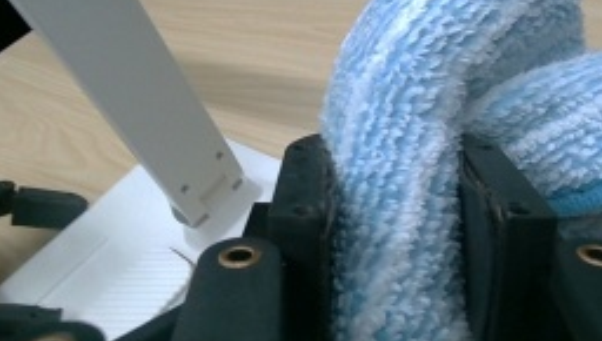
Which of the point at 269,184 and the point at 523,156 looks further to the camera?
the point at 269,184

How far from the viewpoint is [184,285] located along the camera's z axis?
0.840 ft

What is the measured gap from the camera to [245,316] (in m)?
0.059

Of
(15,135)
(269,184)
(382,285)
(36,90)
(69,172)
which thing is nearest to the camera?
(382,285)

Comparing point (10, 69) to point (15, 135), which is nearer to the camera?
point (15, 135)

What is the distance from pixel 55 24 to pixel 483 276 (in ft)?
0.560

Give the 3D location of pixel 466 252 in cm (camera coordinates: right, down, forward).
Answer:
(2.7, 1.3, 8.1)

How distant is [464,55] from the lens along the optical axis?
0.085 metres

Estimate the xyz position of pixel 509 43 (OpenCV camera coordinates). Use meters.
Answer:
(0.037, -0.023, 0.087)

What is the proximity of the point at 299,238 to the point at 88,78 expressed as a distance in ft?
0.510

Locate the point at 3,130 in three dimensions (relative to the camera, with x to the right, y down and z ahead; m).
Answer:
(-0.259, -0.036, 0.467)

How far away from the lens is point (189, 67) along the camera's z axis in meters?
0.442

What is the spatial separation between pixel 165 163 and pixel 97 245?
0.099 m

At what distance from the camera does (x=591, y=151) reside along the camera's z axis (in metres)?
0.085

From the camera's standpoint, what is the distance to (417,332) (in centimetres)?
7.9

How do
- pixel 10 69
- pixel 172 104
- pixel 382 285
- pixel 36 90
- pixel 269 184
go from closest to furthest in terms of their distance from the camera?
pixel 382 285
pixel 172 104
pixel 269 184
pixel 36 90
pixel 10 69

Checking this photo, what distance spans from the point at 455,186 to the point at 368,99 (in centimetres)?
2.1

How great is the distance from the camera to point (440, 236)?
8.2cm

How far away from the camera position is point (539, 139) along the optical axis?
89 mm

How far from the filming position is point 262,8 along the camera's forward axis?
47.5cm

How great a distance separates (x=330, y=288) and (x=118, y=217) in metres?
0.260

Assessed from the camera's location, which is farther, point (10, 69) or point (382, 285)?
point (10, 69)
